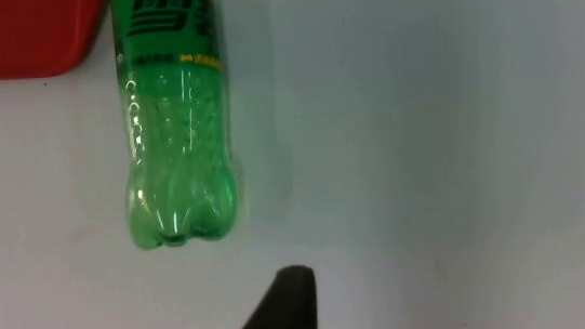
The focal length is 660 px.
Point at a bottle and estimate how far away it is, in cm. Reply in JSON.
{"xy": [181, 185], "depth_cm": 37.2}
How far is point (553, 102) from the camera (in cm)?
41.9
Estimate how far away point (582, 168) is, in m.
0.410
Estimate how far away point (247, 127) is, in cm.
42.7
